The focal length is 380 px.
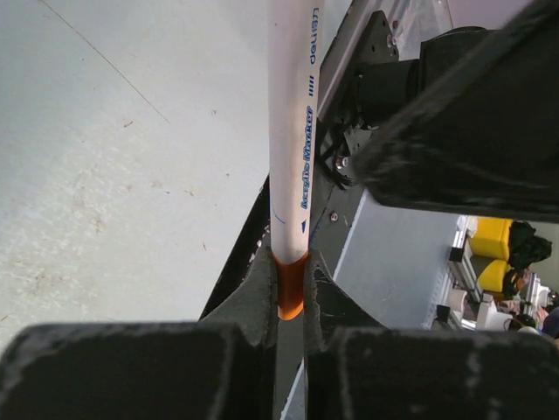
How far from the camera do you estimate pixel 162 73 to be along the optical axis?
0.23 m

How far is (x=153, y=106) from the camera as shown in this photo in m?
0.23

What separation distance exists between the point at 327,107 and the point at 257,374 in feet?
1.08

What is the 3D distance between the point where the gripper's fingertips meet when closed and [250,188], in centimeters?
15.3

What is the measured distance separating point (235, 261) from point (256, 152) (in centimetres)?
8.6

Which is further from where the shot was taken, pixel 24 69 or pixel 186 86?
pixel 186 86

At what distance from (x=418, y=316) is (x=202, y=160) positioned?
0.52 meters

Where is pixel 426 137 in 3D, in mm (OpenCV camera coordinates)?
(29, -14, 72)

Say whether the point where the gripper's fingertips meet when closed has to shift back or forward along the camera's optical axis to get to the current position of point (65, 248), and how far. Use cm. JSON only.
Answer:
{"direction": "forward", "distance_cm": 4.9}

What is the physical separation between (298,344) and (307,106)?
30.6 centimetres

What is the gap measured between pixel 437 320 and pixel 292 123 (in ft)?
2.35

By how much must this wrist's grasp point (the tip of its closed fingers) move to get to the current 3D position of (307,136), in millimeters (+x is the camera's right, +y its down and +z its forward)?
(2, -38, -50)

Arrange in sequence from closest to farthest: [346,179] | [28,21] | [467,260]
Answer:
[28,21] → [346,179] → [467,260]

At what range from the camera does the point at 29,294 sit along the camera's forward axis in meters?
0.19

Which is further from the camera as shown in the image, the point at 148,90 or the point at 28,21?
the point at 148,90

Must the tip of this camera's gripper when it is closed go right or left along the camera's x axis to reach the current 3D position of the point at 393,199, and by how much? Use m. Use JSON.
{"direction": "right", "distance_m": 0.018}

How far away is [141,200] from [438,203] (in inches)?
7.56

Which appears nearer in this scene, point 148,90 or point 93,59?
point 93,59

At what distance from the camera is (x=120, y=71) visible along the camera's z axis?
0.691 feet

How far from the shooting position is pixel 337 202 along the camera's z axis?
387 millimetres

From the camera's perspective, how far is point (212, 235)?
0.27 metres

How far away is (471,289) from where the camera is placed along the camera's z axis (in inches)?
32.09

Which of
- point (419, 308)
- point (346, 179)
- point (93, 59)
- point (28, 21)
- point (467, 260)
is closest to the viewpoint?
point (28, 21)

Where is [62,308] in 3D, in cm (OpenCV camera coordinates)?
(-11.3, 5.1, 20.0)

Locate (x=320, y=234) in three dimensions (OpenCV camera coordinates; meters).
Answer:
(0.042, 0.024, 0.371)

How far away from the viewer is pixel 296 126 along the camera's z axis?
0.10m

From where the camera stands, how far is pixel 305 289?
0.10m
